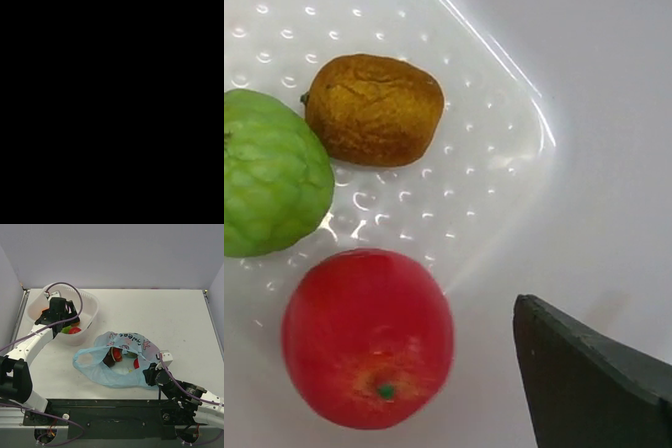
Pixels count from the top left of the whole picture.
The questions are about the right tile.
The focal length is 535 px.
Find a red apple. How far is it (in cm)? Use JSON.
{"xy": [368, 337], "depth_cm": 19.9}
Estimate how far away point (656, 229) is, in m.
0.223
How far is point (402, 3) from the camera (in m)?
0.292
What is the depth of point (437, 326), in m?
0.214
